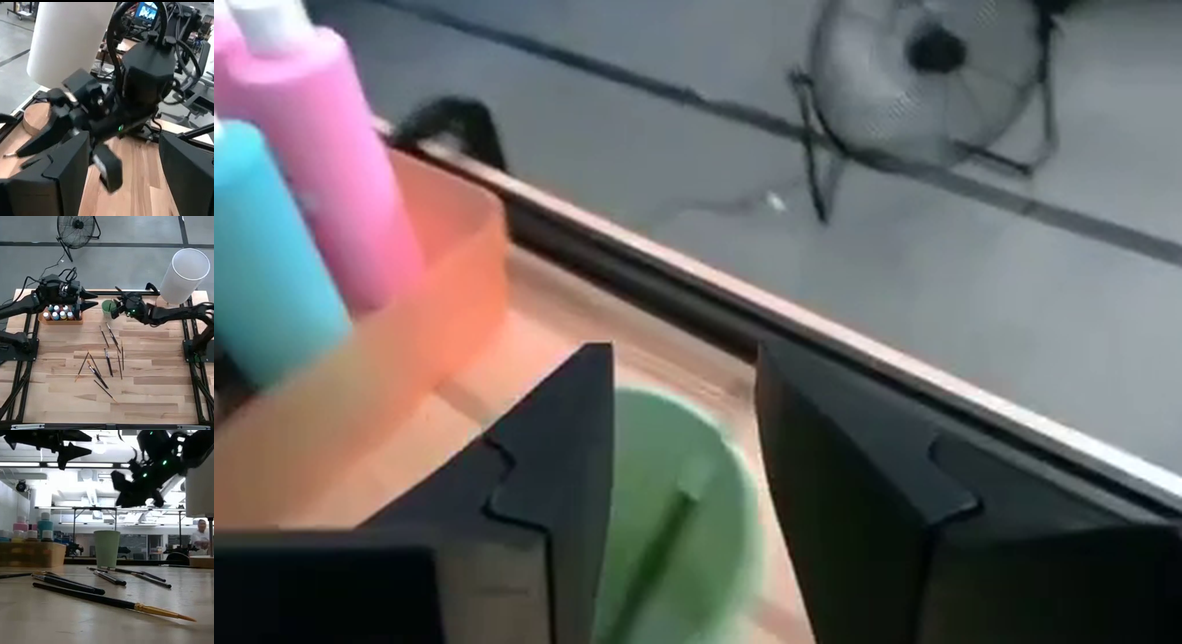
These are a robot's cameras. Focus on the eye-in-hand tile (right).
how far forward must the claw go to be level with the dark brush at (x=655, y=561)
Roughly 3.2 inches ahead of the tips.
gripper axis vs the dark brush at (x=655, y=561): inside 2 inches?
Nope.
